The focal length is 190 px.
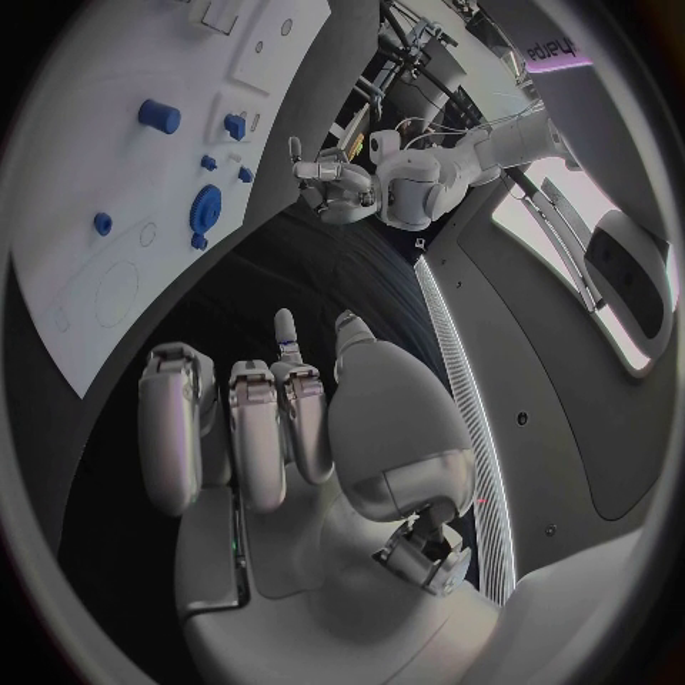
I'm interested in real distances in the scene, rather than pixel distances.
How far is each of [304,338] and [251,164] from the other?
0.631 m

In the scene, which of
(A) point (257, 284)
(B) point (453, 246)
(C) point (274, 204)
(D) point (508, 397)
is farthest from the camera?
(B) point (453, 246)

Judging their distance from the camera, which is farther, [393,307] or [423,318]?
[423,318]

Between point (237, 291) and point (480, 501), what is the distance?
173.1cm

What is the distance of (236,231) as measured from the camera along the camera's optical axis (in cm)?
35.4

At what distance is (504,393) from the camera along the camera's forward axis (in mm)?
1136

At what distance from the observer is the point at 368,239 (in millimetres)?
2303

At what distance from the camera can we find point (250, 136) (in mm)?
211

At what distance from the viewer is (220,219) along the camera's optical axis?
0.869ft

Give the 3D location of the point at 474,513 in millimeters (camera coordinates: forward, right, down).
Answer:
(903, 927, 925)

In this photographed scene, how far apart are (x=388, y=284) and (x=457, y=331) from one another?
850 mm

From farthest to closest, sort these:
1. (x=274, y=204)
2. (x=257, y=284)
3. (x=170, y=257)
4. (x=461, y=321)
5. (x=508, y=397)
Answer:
(x=461, y=321)
(x=508, y=397)
(x=257, y=284)
(x=274, y=204)
(x=170, y=257)

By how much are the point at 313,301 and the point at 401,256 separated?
2.618 m

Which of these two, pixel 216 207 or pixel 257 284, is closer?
pixel 216 207

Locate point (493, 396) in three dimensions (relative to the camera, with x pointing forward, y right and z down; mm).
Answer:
(1217, 1245, 345)

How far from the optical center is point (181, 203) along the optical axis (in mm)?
166

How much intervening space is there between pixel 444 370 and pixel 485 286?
872mm

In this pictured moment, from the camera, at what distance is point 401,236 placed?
10.018 feet

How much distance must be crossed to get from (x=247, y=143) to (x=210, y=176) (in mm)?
82

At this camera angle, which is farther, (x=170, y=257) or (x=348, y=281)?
(x=348, y=281)

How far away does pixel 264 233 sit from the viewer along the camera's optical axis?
102.8 centimetres

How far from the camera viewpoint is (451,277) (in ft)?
7.227

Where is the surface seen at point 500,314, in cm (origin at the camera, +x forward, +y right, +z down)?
(139.9, 151.0, -20.3)
